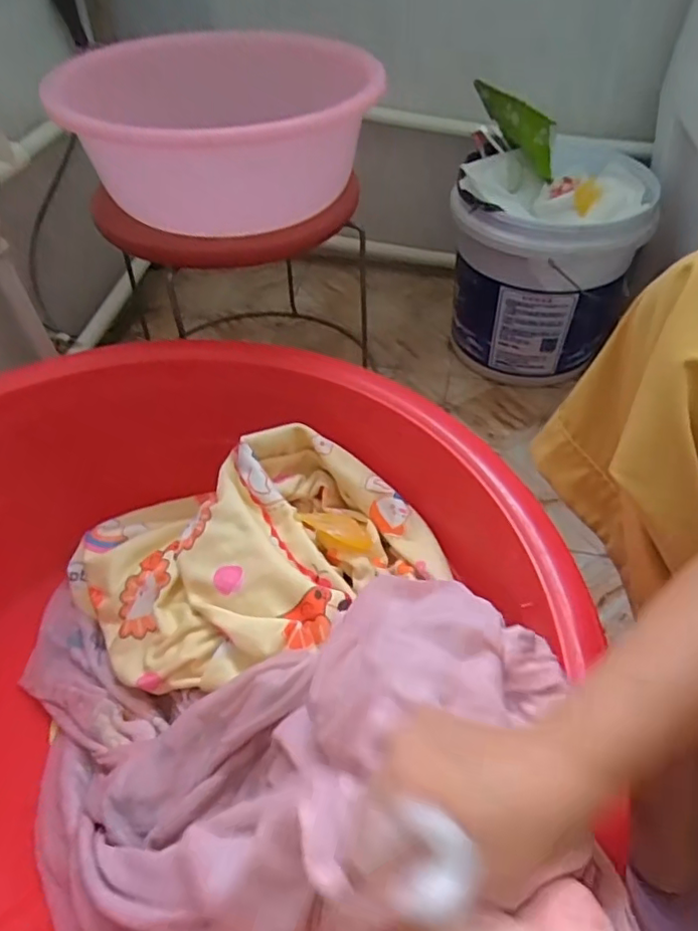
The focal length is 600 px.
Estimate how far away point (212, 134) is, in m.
0.561
